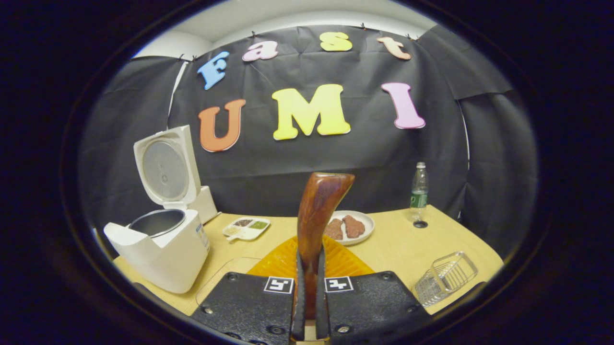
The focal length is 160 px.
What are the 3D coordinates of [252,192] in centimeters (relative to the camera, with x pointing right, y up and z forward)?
(-28.1, -10.1, 73.2)

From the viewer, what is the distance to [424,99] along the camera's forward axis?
543 millimetres

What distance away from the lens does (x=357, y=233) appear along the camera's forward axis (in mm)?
407

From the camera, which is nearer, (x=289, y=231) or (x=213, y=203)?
(x=289, y=231)

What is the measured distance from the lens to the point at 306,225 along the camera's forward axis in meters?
0.096

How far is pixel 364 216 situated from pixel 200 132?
2.985 feet

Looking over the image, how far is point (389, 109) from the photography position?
59.8cm

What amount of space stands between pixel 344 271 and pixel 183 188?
0.400 m

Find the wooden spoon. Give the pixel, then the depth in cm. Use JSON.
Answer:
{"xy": [316, 216], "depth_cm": 9.4}

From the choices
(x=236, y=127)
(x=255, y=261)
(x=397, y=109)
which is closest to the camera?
(x=255, y=261)

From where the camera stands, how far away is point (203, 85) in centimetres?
61.0

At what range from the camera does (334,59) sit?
0.604 meters

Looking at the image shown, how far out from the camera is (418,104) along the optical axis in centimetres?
55.5

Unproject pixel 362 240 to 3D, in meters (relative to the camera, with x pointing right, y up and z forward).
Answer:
(0.154, -0.207, 0.377)

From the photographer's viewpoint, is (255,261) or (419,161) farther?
(419,161)

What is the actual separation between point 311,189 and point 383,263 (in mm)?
326

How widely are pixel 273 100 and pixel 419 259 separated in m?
0.893

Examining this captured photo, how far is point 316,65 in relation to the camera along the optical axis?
0.624 metres

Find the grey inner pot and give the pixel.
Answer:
(157, 221)
